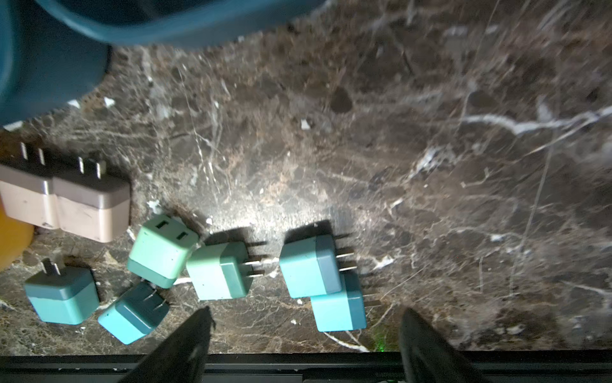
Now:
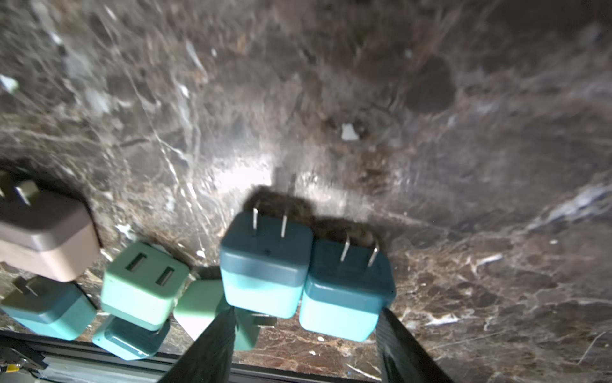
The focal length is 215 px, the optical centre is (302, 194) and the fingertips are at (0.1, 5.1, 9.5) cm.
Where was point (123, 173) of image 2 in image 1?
[165, 158]
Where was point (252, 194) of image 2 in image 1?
[250, 167]
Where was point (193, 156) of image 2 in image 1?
[215, 143]
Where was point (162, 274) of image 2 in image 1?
[180, 235]
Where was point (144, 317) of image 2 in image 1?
[161, 271]
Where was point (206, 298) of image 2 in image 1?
[212, 250]
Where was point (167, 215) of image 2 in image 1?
[189, 189]
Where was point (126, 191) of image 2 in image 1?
[164, 171]
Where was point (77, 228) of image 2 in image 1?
[123, 199]
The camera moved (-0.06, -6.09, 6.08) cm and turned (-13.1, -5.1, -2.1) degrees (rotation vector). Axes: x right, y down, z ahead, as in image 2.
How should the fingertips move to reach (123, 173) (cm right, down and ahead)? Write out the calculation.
Match in image 1: (165, 158)
Lens distortion: small
Without the rotation = (165, 158) rotated by (13.1, 5.1, 2.1) degrees = (185, 103)
Disparity in y = 103 - 173 = -70 px
Pixels from centre = 103 - 194 = -91 px
Depth = (focal length * move down - pixels from centre * move ahead) / disparity = (215 * (-6.09) - (-91) * 6.08) / (-70) = (-1309.35 - (-553.28)) / (-70) = -756.07 / (-70) = 10.8 cm
Right of the camera = (x - centre x) * depth / focal length = (123 - 302) * 10.8 / 215 = -9.0 cm
Down from the camera = (y - centre y) * depth / focal length = (173 - 194) * 10.8 / 215 = -1.1 cm
Offset = (right, down, depth) - fingertips = (-9.0, -1.1, 10.8) - (0.1, 5.1, 9.5) = (-9.1, -6.2, 1.3) cm
Between the fingers? no
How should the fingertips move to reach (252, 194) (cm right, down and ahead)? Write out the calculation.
Match in image 1: (250, 167)
Lens distortion: small
Without the rotation = (250, 167) rotated by (13.1, 5.1, 2.1) degrees = (270, 114)
Disparity in y = 114 - 194 = -80 px
Pixels from centre = 114 - 194 = -80 px
Depth = (focal length * move down - pixels from centre * move ahead) / disparity = (215 * (-6.09) - (-80) * 6.08) / (-80) = (-1309.35 - (-486.4)) / (-80) = -822.95 / (-80) = 10.3 cm
Right of the camera = (x - centre x) * depth / focal length = (252 - 302) * 10.3 / 215 = -2.4 cm
Down from the camera = (y - centre y) * depth / focal length = (194 - 194) * 10.3 / 215 = 0.0 cm
Offset = (right, down, depth) - fingertips = (-2.4, 0.0, 10.3) - (0.1, 5.1, 9.5) = (-2.5, -5.1, 0.8) cm
Between the fingers? no
